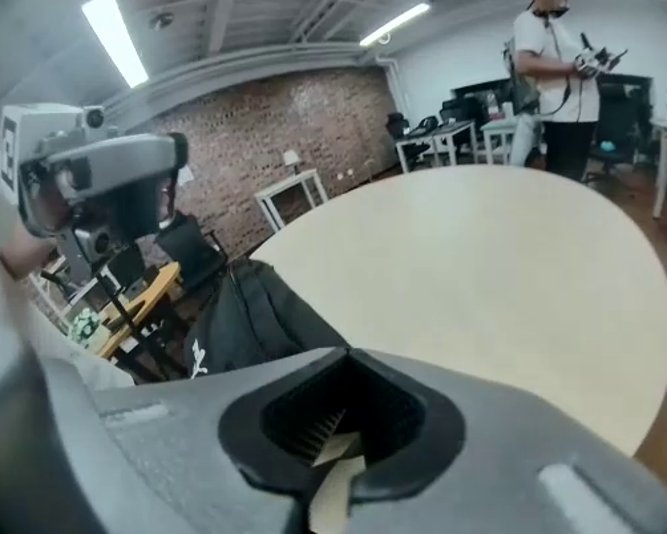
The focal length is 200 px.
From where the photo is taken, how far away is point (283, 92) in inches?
96.85

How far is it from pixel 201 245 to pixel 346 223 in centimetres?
222.6

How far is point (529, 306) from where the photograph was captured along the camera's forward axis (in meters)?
0.19

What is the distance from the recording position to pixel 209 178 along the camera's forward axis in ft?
7.83

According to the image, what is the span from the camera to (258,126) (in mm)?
2480

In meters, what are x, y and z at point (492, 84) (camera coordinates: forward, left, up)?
(2.054, -2.754, 3.186)

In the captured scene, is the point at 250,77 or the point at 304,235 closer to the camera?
the point at 304,235

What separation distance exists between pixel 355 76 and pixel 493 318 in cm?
467.0

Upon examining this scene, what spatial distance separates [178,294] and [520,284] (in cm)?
357.4

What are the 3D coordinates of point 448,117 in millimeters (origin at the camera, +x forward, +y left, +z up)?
(2807, -2125, 2787)

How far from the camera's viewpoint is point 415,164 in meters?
3.51

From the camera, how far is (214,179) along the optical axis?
2.43 metres

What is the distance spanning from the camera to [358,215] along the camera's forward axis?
2.046ft

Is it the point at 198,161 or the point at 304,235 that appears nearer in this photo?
the point at 304,235

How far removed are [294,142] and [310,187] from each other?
78.5 centimetres

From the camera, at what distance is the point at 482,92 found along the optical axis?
7.551ft

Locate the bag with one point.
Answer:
(255, 312)

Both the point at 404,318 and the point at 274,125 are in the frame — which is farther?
the point at 274,125
